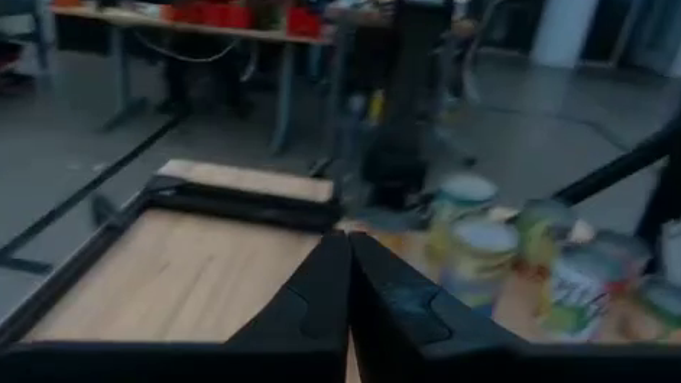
[request] Quick one: depth of pixel (x=609, y=12)? Answer in a sentence.
[reply] Seen from the camera, pixel (x=609, y=12) lies at a depth of 16.9 feet.
[request] From the viewpoint of this shot, is pixel (x=485, y=250) under 0.83 feet away?
[reply] No.
[request] depth check: pixel (x=181, y=172) vs pixel (x=544, y=153), which is farther
Answer in a sentence.
[reply] Ranking pixel (x=181, y=172) and pixel (x=544, y=153) by depth, the farther comes out as pixel (x=544, y=153).
[request] what is distance of pixel (x=551, y=226) to the camera
Answer in a sentence.
[reply] Along the camera's viewing axis, pixel (x=551, y=226) is 1.8 feet out.
[request] Say the depth of pixel (x=511, y=148). Answer in a sentence.
[reply] The z-distance from the camera to pixel (x=511, y=148) is 12.1 feet.
[request] What's the spatial distance between pixel (x=511, y=148) and pixel (x=544, y=153)? Answer in a sentence.
[reply] The estimated distance from pixel (x=544, y=153) to pixel (x=511, y=148) is 0.8 feet.
[request] i need the depth for pixel (x=58, y=61)
Answer in a sentence.
[reply] The depth of pixel (x=58, y=61) is 14.4 feet.
